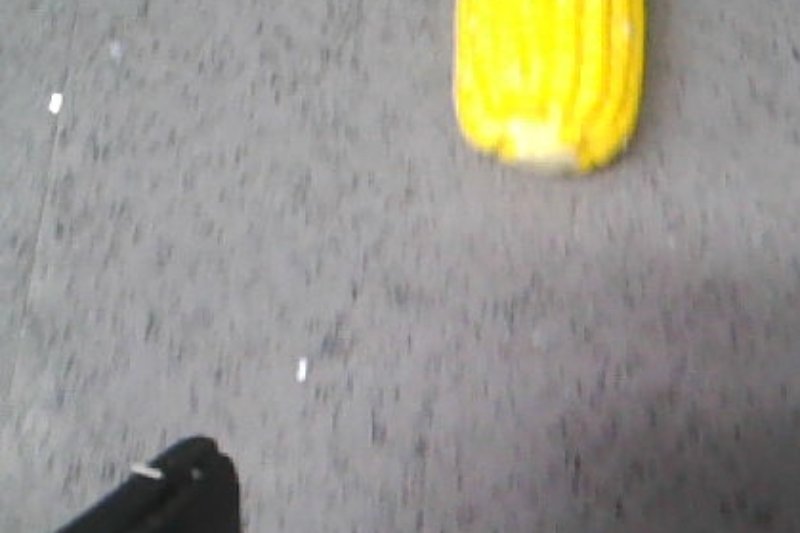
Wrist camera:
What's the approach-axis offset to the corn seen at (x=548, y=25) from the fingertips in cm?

14.6

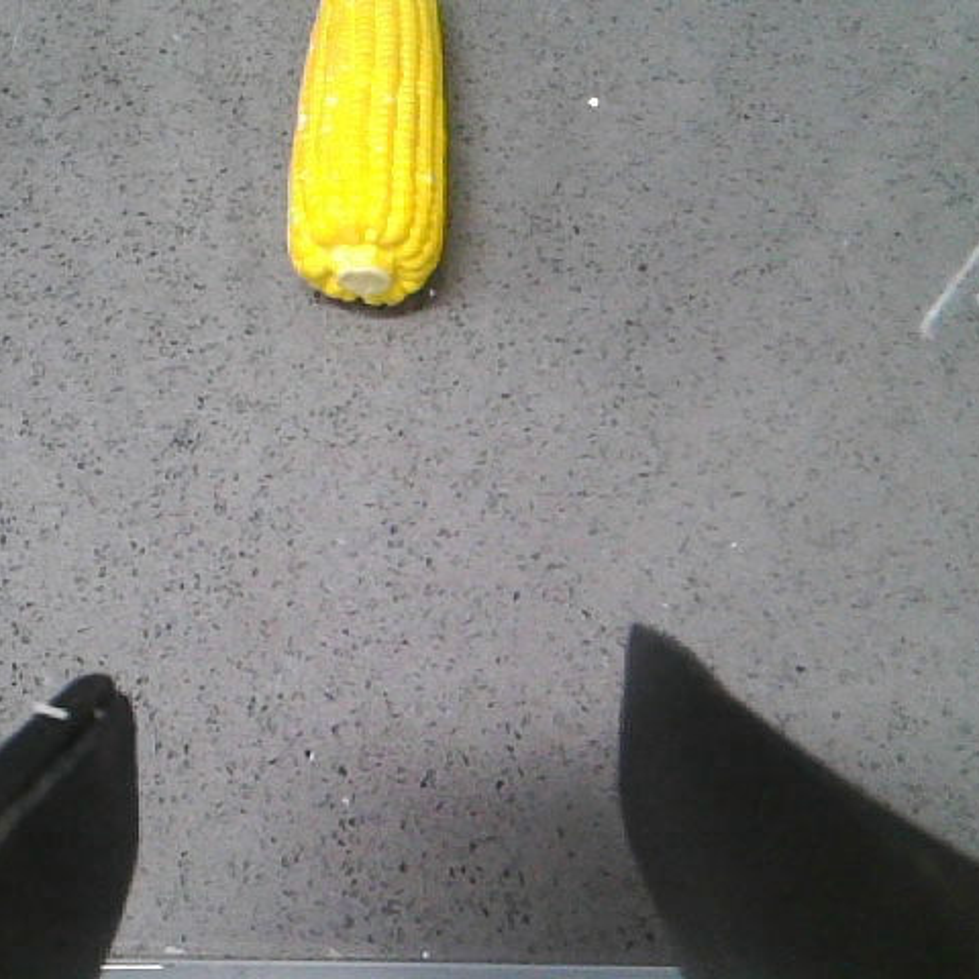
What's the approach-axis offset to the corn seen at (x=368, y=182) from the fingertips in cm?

22.5

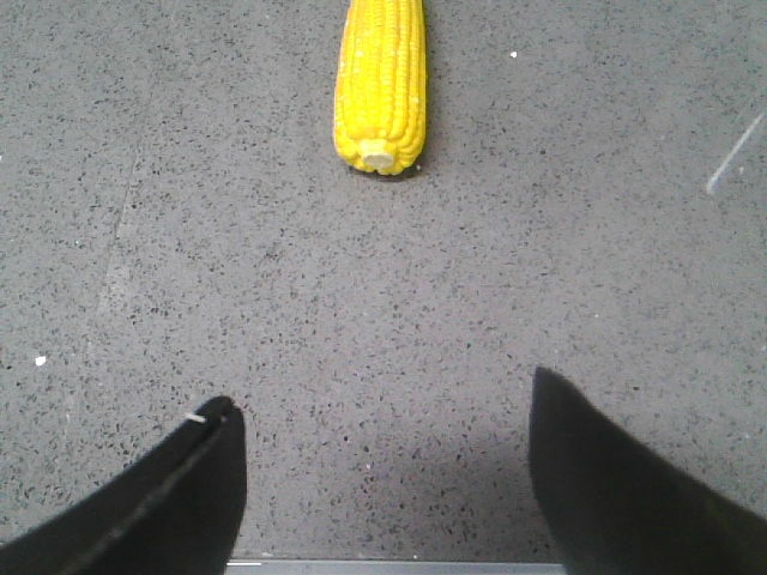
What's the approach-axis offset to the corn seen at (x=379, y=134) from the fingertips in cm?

21.5

